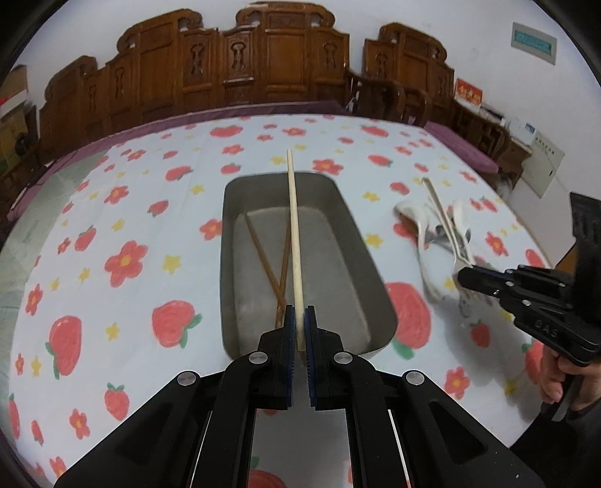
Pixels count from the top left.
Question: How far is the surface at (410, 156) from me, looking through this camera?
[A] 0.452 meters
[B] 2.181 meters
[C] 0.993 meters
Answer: [A] 0.452 meters

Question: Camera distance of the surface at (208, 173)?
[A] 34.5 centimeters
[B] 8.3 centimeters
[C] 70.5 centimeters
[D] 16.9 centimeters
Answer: [A] 34.5 centimeters

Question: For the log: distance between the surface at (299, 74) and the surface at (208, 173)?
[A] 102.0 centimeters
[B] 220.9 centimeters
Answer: [A] 102.0 centimeters

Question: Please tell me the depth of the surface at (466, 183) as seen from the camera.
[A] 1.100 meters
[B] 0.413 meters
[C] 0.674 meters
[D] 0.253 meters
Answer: [B] 0.413 meters

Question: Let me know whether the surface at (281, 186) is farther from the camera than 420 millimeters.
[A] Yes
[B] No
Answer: [B] No

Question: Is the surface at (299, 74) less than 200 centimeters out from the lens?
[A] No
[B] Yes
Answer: [B] Yes

